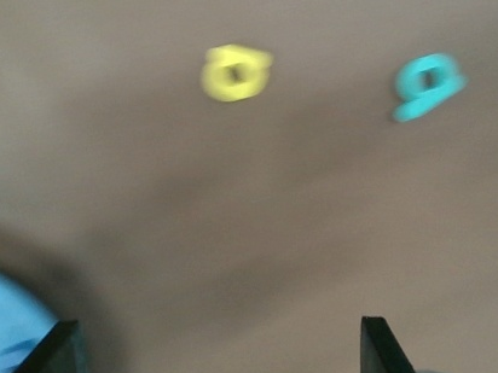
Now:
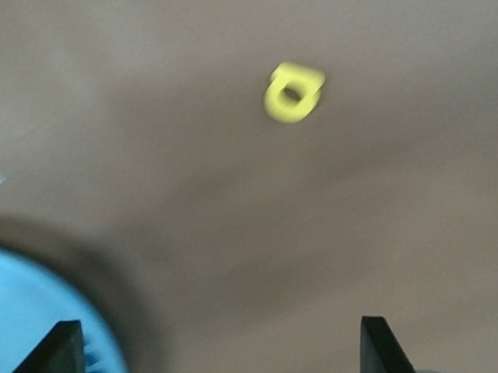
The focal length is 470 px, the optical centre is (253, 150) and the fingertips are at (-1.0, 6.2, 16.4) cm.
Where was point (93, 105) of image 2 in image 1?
[35, 109]
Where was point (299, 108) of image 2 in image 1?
[244, 88]
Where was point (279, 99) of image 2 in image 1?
[220, 79]
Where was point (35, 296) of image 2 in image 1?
out of view
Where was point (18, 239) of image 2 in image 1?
out of view
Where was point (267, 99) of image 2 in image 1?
[205, 78]
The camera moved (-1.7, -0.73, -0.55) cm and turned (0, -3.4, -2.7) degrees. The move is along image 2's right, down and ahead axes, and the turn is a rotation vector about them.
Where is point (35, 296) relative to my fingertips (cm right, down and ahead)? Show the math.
In image 1: out of view, so can't triangulate
Estimated depth ≈ 27.7 cm
Right of the camera ≈ -13.0 cm
Down from the camera ≈ 8.7 cm
Offset = (right, down, depth) − fingertips = (-13.0, 8.7, 27.7) − (-1.0, 6.2, 16.4) = (-12.0, 2.5, 11.3) cm
Between the fingers? no
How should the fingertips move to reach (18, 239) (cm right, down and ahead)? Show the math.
In image 1: out of view, so can't triangulate
Estimated depth ≈ 27.8 cm
Right of the camera ≈ -14.0 cm
Down from the camera ≈ 5.4 cm
Offset = (right, down, depth) − fingertips = (-14.0, 5.4, 27.8) − (-1.0, 6.2, 16.4) = (-13.0, -0.8, 11.4) cm
Between the fingers? no
